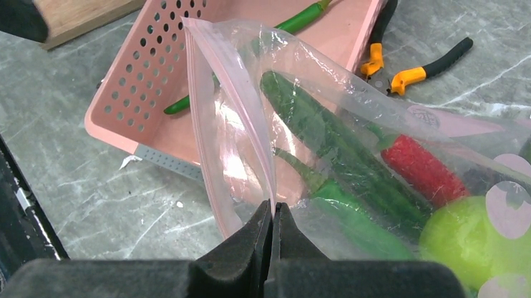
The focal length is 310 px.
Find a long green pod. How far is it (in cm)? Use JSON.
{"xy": [336, 201], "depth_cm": 21.2}
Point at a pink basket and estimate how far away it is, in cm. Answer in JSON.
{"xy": [144, 85], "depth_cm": 31.9}
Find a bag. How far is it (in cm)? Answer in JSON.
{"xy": [408, 181], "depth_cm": 21.5}
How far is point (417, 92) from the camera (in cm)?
31.4
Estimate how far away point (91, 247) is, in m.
0.339
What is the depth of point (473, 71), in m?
0.309
